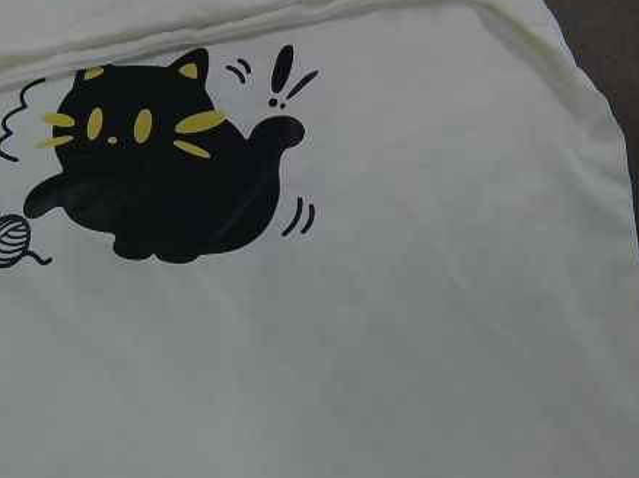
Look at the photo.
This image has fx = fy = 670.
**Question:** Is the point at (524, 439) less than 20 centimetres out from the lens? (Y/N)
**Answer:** N

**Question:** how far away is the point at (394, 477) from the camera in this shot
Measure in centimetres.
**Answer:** Maybe 31.7 centimetres.

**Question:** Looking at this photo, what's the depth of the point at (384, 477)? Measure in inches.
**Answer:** Approximately 12.5 inches.

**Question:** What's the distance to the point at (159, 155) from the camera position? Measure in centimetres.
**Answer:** Roughly 36.5 centimetres.

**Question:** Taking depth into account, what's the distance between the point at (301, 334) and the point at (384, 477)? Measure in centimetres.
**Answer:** approx 7.5 centimetres

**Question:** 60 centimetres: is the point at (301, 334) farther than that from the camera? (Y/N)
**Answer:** N

